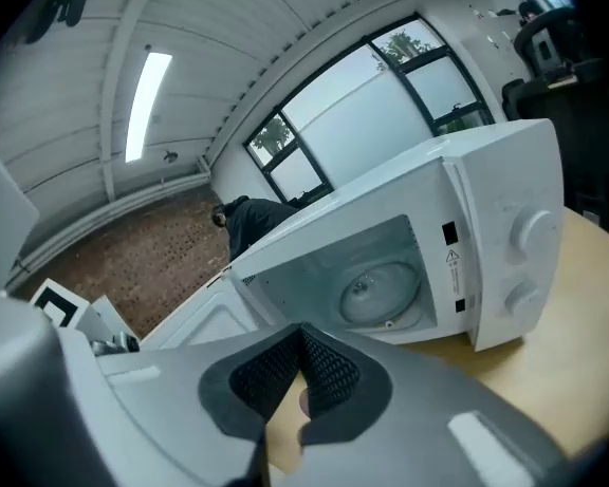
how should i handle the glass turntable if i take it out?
gently, with a firm grip on its edges

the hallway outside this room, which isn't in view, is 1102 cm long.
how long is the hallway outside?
the hallway outside is 1102 cm long.

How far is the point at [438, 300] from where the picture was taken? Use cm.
It's about 15 centimeters away.

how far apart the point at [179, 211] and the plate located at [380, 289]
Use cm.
Just about 323 centimeters.

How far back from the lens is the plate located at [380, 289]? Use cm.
30 centimeters.

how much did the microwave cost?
i can't tell the price of the microwave from a photo.

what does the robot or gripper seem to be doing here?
using a microwave

